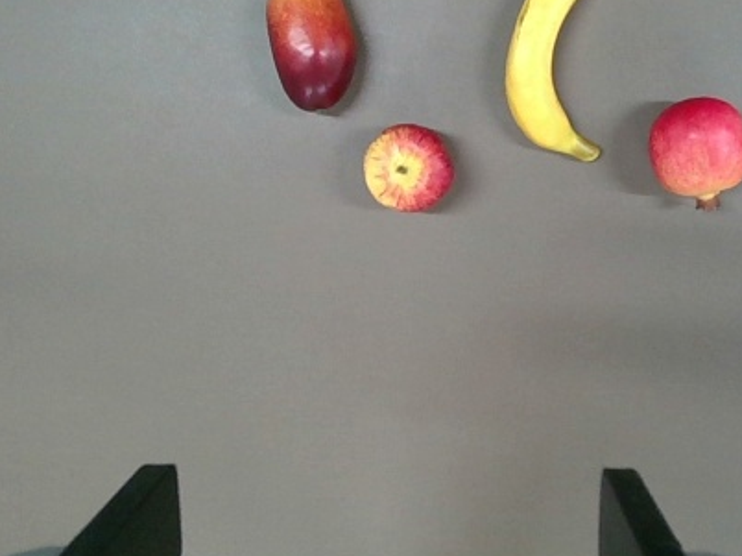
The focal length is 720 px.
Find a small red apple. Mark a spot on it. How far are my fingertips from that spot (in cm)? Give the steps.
Where the fingertips would meet: pixel (389, 505), depth ≈ 16.4 cm
Small red apple: pixel (405, 163), depth ≈ 55.4 cm
Forward = object depth - fingertip depth = 55.4 - 16.4 = 39.0 cm
Right of the fingertips ≈ -1.2 cm
Down from the fingertips ≈ -11.8 cm
Distance = sqrt(forward^2 + right^2 + down^2) = sqrt(39.0^2 + (-1.2)^2 + (-11.8)^2) = 40.8 cm
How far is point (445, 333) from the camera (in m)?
0.639
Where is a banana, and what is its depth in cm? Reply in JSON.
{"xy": [532, 98], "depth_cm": 56.1}
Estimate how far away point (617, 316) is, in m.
0.624
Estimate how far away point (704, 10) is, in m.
0.576
